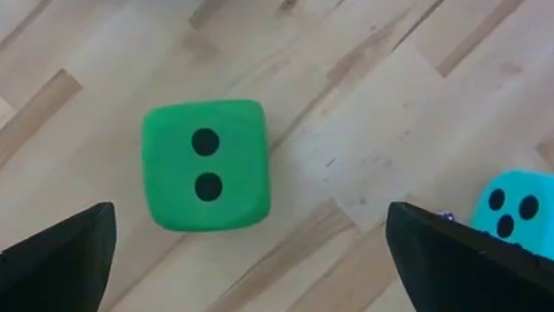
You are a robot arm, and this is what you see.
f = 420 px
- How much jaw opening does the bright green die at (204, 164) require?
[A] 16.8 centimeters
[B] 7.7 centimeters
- B
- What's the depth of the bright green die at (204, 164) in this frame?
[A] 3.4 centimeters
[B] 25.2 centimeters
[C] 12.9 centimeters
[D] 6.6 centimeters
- B
